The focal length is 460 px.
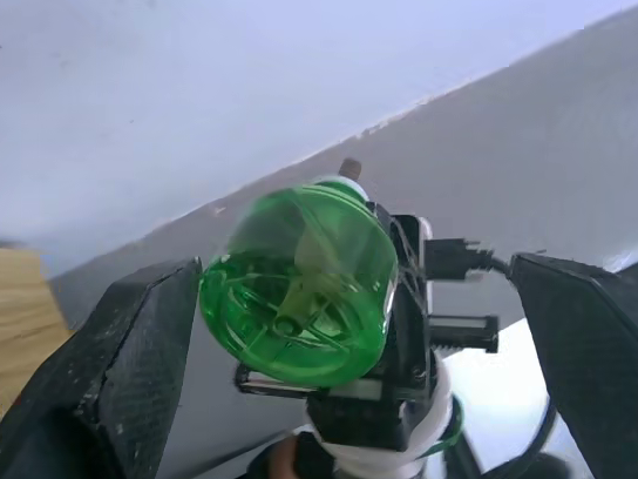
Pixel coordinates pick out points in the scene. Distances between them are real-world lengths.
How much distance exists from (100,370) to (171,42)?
0.952 ft

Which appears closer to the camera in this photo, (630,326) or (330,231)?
(630,326)

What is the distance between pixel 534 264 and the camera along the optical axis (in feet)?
0.31

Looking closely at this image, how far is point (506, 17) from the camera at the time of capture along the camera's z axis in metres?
0.51

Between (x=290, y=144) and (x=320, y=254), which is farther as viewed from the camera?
(x=290, y=144)

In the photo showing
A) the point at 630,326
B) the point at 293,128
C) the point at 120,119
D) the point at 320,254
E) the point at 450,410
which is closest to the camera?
the point at 630,326

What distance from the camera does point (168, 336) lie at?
0.08 metres

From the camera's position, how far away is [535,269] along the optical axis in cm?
9.4

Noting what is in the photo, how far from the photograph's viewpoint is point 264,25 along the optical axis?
337mm

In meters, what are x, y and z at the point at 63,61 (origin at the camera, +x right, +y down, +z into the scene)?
(-0.151, -0.105, 0.270)

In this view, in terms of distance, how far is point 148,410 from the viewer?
72mm

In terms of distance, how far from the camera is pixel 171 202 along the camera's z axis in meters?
0.64

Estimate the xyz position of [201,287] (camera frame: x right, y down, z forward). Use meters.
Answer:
(-0.026, 0.010, 0.102)

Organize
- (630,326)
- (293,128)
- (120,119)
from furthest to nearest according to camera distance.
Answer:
(293,128)
(120,119)
(630,326)

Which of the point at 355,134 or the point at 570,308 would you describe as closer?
the point at 570,308

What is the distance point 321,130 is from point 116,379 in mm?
596

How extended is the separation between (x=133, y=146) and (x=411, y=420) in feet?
1.16

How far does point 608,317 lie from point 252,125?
471 mm

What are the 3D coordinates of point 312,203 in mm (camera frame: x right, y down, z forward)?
(-2, -8, 104)

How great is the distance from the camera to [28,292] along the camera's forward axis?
1.464 ft

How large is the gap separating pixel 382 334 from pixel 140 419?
0.05 metres

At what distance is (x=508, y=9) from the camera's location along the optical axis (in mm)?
496
